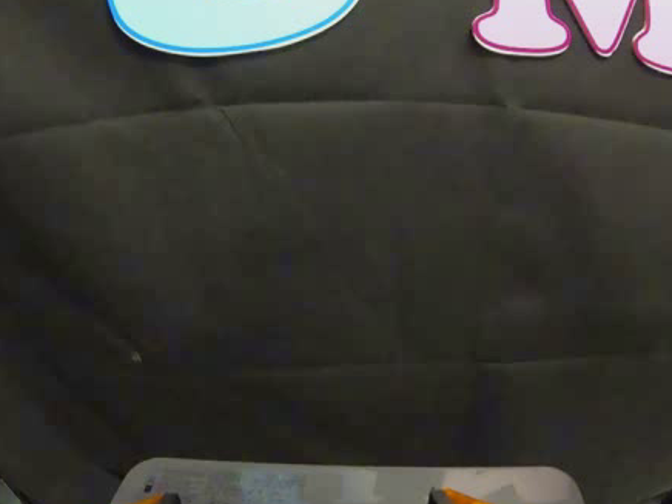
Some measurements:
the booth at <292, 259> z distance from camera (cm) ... 61.3
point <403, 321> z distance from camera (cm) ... 65.1
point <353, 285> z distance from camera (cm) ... 63.0
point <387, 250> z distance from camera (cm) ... 61.3
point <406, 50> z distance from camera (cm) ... 51.5
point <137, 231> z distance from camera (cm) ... 59.0
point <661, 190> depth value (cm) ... 57.5
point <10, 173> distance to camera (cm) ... 54.4
